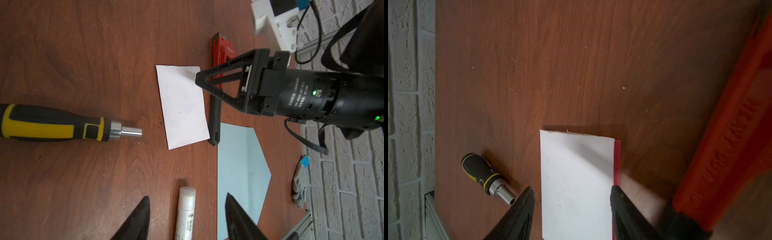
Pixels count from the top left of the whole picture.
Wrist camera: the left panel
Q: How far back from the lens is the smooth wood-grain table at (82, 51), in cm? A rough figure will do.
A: The camera is 16 cm from the smooth wood-grain table at (82, 51).
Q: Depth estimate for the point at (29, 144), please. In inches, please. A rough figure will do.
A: Close to 5 in.
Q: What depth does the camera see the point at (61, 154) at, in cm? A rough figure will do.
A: It's about 14 cm away.
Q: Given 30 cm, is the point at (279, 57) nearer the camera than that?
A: Yep
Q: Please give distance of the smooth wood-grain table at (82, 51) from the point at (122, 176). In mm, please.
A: Estimated: 146 mm.
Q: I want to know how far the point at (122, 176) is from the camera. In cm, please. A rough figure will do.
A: Roughly 17 cm.
